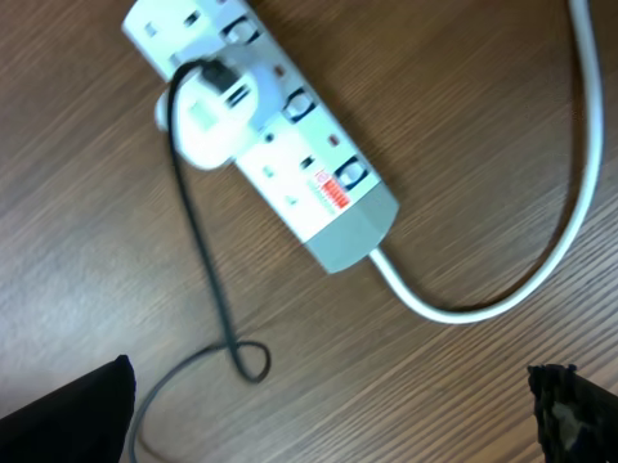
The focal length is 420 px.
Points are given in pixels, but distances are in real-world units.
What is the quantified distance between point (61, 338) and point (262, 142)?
0.710 feet

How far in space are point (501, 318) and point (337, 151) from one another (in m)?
0.181

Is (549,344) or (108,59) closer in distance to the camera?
(108,59)

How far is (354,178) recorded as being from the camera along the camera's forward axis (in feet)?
0.894

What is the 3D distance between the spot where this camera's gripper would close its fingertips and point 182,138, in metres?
0.186

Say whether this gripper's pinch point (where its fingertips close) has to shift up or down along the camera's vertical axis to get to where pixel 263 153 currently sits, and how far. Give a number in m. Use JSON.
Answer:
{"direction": "up", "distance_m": 0.084}

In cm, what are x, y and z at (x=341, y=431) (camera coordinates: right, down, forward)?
(2.7, 16.1, 33.4)

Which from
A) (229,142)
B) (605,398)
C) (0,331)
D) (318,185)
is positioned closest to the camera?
(605,398)

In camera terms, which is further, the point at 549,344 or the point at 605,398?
the point at 549,344

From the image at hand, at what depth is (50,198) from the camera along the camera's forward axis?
305 millimetres

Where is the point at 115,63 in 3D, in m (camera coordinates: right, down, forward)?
(-0.129, -0.113, 0.286)

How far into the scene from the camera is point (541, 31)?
0.271 meters

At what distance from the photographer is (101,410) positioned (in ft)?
0.276

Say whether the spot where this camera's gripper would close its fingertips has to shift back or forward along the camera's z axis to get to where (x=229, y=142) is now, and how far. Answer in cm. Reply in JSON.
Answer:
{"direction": "forward", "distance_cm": 14.4}

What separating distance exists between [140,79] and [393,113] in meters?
0.173

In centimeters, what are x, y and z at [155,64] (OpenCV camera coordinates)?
(-9.4, -10.3, 26.2)

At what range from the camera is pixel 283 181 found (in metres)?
0.273

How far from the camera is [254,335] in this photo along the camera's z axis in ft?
1.050

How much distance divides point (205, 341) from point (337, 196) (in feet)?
0.501

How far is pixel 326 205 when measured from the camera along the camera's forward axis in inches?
10.79

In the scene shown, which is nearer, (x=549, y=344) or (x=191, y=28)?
(x=191, y=28)

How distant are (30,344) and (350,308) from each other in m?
0.243

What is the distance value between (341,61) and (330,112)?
3.5 cm

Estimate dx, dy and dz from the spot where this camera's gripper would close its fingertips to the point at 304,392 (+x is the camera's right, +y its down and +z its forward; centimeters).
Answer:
(-0.9, 9.2, 23.4)

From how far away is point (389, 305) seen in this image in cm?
31.2

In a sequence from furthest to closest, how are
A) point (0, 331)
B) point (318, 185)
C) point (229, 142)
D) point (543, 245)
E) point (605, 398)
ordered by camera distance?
point (0, 331) > point (543, 245) > point (318, 185) > point (229, 142) > point (605, 398)

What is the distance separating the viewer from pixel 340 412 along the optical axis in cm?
33.1
